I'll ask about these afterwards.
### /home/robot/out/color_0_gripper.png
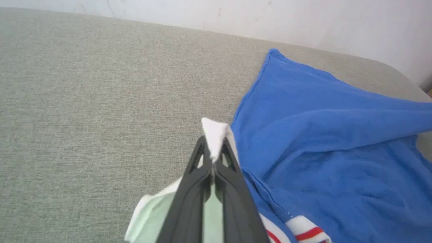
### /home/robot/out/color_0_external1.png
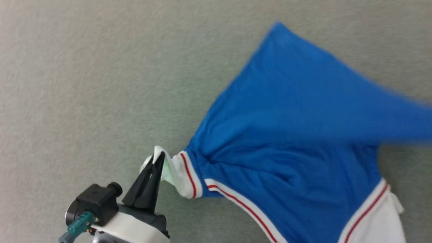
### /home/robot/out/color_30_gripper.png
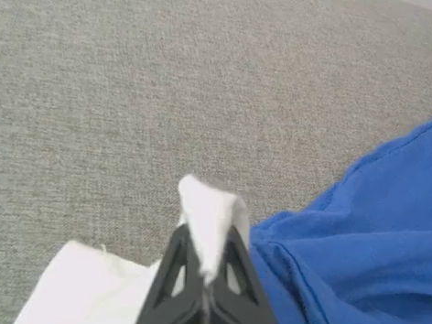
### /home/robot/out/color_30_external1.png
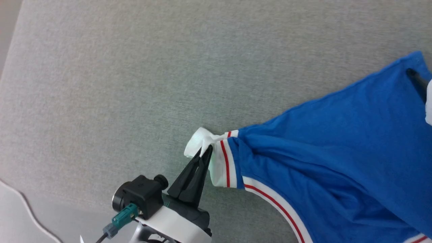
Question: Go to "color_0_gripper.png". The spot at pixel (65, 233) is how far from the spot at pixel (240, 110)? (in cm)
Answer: About 19 cm

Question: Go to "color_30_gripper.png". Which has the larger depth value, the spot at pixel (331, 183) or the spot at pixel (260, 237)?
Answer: The spot at pixel (331, 183)

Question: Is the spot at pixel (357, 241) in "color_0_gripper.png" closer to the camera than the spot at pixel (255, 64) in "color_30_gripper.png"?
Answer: Yes

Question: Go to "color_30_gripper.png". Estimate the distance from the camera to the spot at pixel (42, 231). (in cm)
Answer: About 16 cm

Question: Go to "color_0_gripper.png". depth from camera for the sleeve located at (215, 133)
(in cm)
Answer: About 9 cm

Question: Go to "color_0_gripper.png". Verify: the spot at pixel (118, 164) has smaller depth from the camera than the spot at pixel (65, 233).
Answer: No

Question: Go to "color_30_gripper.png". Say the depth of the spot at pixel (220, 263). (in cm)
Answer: About 9 cm

